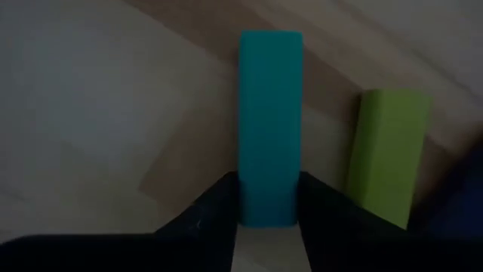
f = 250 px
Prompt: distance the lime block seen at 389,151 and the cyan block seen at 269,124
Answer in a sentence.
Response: The Euclidean distance from the lime block seen at 389,151 to the cyan block seen at 269,124 measures 43 mm.

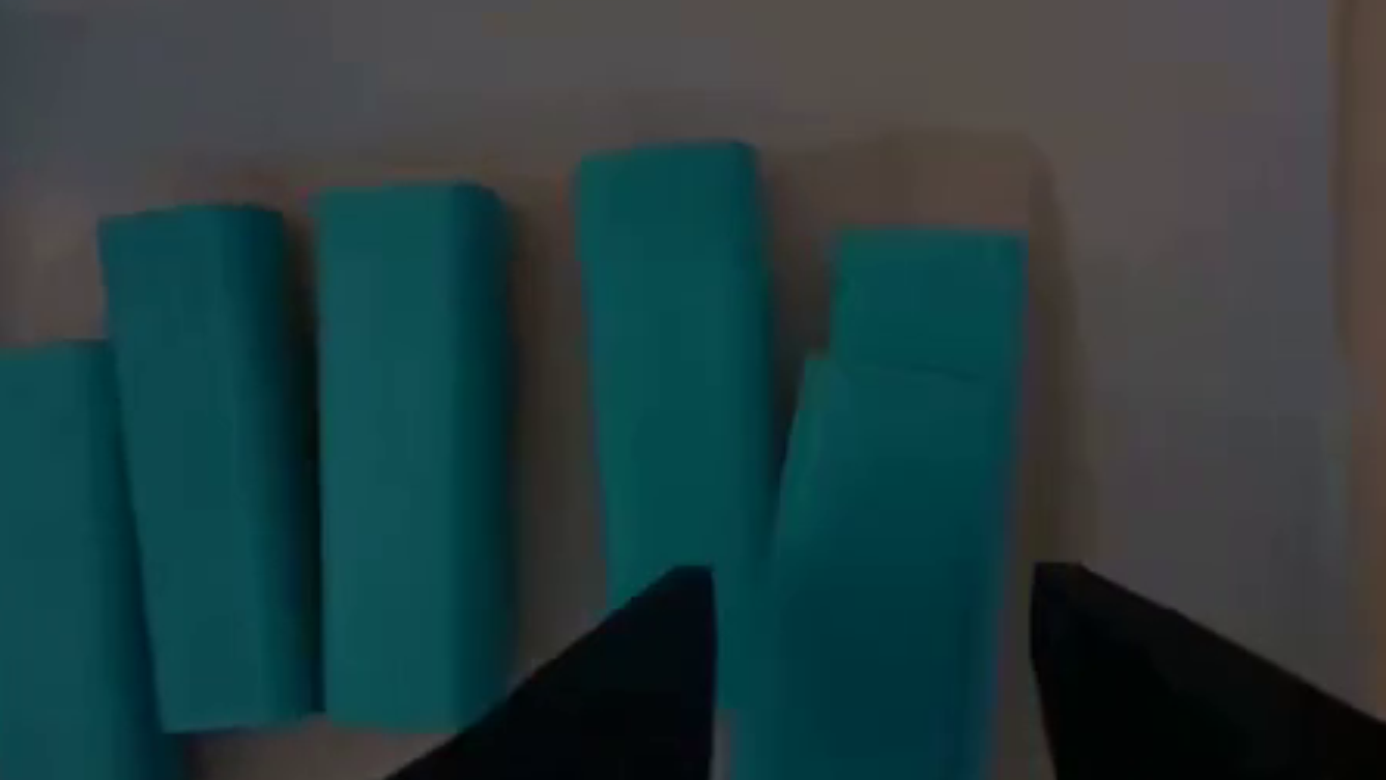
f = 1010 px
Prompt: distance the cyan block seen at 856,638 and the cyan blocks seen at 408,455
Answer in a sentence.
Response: The Euclidean distance from the cyan block seen at 856,638 to the cyan blocks seen at 408,455 measures 65 mm.

